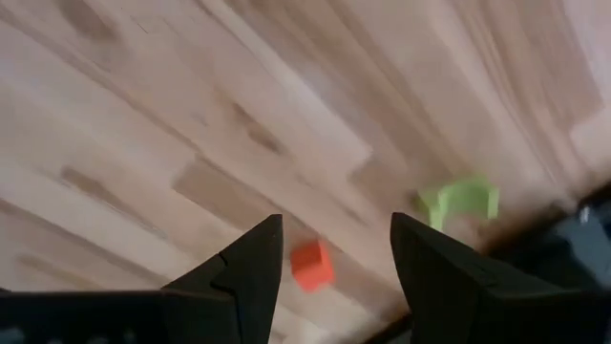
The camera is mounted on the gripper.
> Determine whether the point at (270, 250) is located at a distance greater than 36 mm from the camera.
Yes
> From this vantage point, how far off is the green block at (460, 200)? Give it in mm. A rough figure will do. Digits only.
289
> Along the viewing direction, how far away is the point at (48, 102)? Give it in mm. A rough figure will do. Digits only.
201
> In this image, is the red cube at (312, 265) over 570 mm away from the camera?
No
